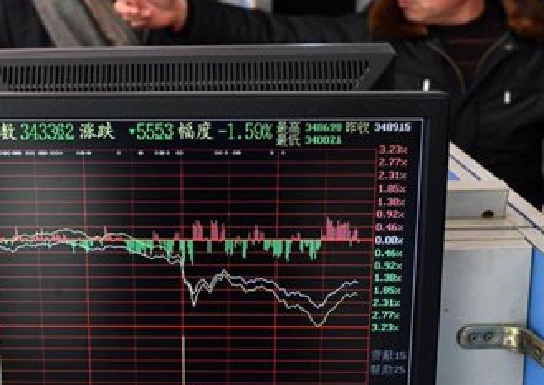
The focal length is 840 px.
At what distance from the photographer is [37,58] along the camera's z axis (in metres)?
0.86

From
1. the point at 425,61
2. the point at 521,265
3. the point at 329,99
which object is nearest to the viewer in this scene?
the point at 329,99

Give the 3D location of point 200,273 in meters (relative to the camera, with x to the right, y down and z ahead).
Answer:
(-0.06, 0.07, 0.70)

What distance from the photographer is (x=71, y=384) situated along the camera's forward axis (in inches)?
28.2

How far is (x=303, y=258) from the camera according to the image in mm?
698

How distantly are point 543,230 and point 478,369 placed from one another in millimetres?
154

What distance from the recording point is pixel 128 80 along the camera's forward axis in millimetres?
849

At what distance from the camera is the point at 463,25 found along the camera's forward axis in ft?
6.26

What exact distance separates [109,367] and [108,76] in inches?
11.9

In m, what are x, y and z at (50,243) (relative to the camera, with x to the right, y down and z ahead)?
(-0.18, 0.04, 0.68)

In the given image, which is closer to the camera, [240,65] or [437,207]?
[437,207]

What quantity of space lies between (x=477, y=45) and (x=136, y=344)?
1391 millimetres

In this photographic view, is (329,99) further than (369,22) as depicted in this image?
No

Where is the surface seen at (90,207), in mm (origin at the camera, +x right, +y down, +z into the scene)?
(-147, 12, 671)

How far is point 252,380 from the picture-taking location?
2.39 feet

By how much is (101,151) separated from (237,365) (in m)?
0.22

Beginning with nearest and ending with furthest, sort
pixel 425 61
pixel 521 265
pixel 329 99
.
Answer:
1. pixel 329 99
2. pixel 521 265
3. pixel 425 61

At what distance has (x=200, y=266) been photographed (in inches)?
27.4

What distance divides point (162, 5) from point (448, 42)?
2.27 ft

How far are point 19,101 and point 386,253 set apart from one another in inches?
12.5

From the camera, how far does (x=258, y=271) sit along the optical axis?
700 mm

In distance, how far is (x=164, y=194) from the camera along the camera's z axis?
0.67m

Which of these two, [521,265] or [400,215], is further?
[521,265]
